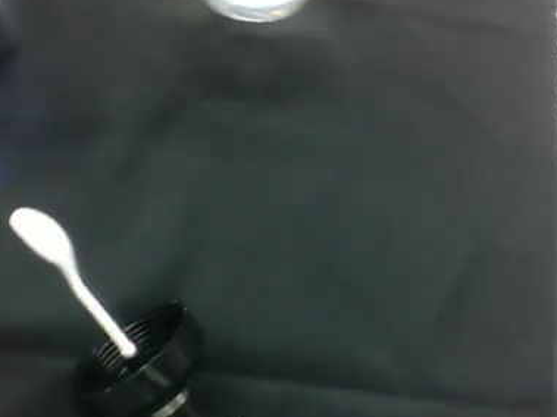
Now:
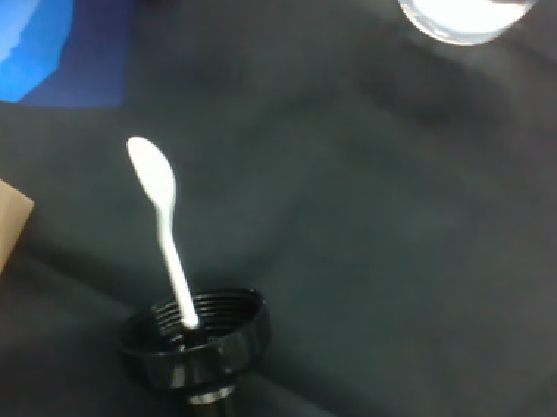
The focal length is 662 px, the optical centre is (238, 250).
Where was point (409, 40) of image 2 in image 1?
[232, 31]
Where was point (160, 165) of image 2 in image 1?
[49, 226]
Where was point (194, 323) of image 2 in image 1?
[132, 351]
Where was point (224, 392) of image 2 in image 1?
[180, 399]
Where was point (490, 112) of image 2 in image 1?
[324, 68]
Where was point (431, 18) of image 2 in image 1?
[242, 5]
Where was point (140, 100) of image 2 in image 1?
[13, 170]
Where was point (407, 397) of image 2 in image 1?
[343, 340]
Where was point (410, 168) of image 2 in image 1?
[274, 142]
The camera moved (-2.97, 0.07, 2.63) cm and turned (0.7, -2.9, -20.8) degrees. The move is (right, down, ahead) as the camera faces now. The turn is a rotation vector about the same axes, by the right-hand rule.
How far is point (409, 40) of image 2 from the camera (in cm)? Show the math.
Same point in image 1: (232, 31)
Lens distortion: small
With the camera's turn undone = (232, 31) rotated by (-0.7, 2.9, 20.8) degrees = (341, 57)
Parallax in x = 341 - 409 = -68 px
Pixels from centre = 341 - 238 = 103 px
Depth = (focal length * move right - pixels from centre * move ahead) / parallax = (662 * (-2.97) - 103 * 2.63) / (-68) = (-1966.14 - 270.89) / (-68) = -2237.03 / (-68) = 32.9 cm
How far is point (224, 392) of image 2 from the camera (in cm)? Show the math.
Same point in image 1: (180, 399)
Lens distortion: small
With the camera's turn undone = (180, 399) rotated by (-0.7, 2.9, 20.8) degrees = (162, 382)
Parallax in x = 162 - 224 = -62 px
Pixels from centre = 162 - 238 = -76 px
Depth = (focal length * move right - pixels from centre * move ahead) / parallax = (662 * (-2.97) - (-76) * 2.63) / (-62) = (-1966.14 - (-199.88)) / (-62) = -1766.26 / (-62) = 28.5 cm
